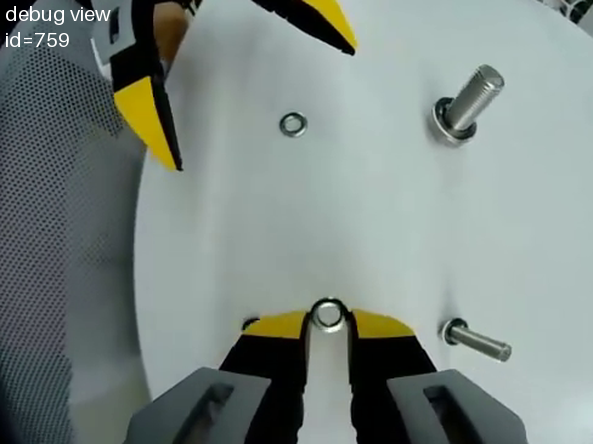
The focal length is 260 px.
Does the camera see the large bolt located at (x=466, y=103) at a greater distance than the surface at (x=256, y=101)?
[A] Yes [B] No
[B]
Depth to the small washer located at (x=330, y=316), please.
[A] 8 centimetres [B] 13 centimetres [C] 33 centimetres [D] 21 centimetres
[B]
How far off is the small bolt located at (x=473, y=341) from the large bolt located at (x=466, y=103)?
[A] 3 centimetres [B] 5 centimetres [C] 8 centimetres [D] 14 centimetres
[D]
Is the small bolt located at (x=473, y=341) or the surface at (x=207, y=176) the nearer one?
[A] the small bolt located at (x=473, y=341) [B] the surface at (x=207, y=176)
[A]
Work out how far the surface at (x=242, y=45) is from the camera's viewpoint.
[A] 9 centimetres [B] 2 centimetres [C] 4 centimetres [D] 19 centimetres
[D]
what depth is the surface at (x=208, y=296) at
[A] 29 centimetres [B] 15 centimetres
[B]
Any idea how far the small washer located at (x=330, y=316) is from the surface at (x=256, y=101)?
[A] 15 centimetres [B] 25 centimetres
[A]
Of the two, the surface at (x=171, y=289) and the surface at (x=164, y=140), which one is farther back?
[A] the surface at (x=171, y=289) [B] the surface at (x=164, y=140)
[A]
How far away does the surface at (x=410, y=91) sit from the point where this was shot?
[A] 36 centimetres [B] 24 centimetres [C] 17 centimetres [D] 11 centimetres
[C]
